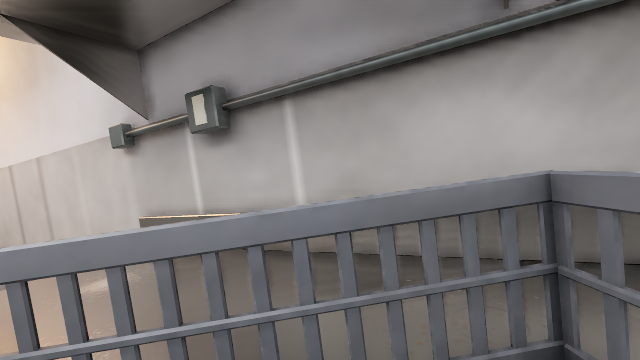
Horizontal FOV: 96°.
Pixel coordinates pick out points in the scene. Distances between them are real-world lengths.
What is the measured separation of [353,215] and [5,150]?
200.7 centimetres

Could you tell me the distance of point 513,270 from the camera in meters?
0.221

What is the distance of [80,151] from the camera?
1081mm

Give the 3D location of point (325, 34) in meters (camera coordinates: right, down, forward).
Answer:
(0.011, -0.291, 0.579)

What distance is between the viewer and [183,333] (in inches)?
7.88

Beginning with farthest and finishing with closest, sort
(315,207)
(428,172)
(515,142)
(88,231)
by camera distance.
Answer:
(88,231), (428,172), (515,142), (315,207)

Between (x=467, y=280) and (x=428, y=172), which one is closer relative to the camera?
(x=467, y=280)

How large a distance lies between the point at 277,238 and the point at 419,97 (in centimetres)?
41.0

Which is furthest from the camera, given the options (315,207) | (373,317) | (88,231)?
(88,231)

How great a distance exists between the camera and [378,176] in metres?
0.558

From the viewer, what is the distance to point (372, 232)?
0.549 m

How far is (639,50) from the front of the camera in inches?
14.79

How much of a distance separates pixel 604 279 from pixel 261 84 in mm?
641

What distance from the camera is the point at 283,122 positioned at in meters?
0.645

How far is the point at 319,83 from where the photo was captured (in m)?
0.571

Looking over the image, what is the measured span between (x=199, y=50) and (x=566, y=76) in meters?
0.762

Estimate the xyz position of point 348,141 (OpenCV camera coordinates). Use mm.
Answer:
(57, -77, 578)

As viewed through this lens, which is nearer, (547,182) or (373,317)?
(547,182)

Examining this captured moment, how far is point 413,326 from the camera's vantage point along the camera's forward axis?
0.313 m

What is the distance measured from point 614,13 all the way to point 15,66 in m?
1.955

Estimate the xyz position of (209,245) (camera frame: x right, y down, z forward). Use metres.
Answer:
(-0.076, 0.045, 0.199)

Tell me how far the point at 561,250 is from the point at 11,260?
382 millimetres

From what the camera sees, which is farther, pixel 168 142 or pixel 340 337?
pixel 168 142
